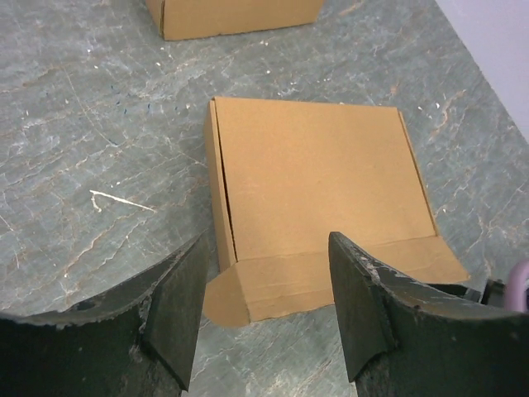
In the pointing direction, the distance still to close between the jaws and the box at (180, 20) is 351mm.
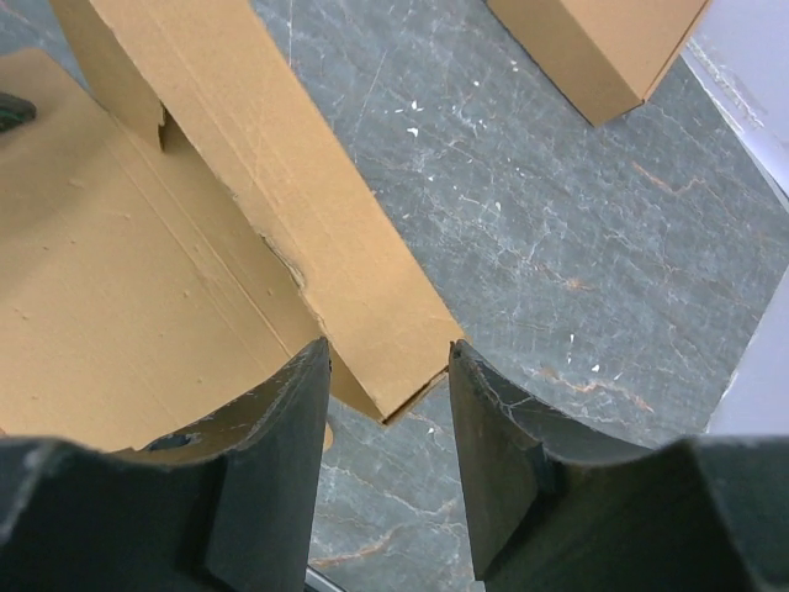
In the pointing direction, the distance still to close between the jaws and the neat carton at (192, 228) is 194mm.
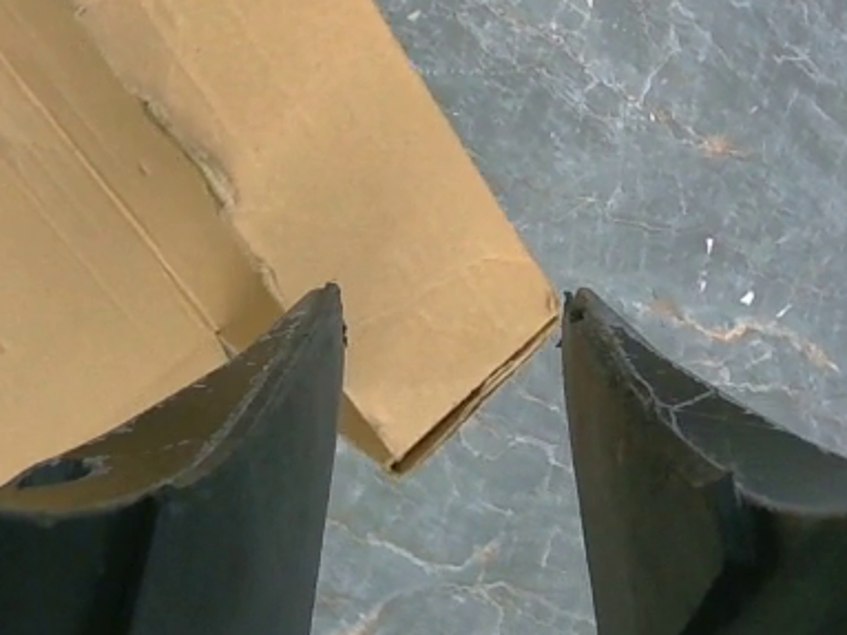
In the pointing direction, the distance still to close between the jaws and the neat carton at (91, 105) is 165mm.
